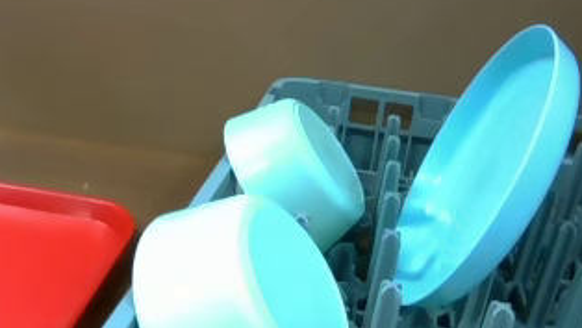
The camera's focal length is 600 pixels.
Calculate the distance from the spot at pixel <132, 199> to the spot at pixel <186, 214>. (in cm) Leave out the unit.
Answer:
27.5
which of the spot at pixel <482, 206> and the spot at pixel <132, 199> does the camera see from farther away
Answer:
spot at pixel <132, 199>
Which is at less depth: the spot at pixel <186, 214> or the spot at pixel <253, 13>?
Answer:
spot at pixel <186, 214>
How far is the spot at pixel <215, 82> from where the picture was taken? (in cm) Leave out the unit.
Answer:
60.5
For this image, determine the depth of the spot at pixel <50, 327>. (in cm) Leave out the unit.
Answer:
36.7
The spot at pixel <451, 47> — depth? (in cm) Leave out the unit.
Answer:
56.5
